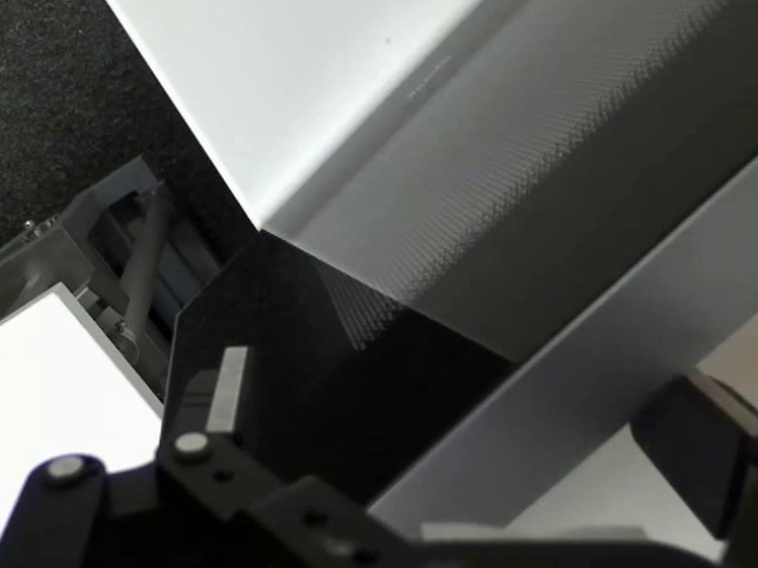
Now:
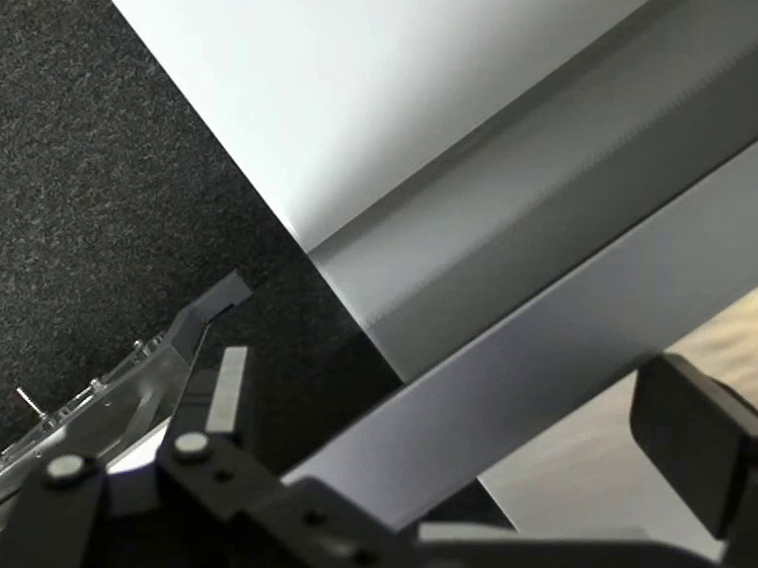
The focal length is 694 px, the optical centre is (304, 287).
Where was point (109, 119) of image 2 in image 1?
out of view
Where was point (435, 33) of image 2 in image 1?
out of view
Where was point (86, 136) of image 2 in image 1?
out of view
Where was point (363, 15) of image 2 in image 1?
out of view
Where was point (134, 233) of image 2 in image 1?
[31, 104]
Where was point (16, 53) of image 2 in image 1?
out of view
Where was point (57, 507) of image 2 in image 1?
on the gripper
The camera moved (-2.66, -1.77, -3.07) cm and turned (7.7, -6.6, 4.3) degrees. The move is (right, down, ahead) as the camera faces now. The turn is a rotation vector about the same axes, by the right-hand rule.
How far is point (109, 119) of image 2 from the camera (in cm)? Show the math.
Match in image 1: out of view, so can't triangulate
Estimated depth ≈ 129.2 cm
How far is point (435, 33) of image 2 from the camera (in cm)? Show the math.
Match in image 1: out of view, so can't triangulate
Estimated depth ≈ 38.1 cm
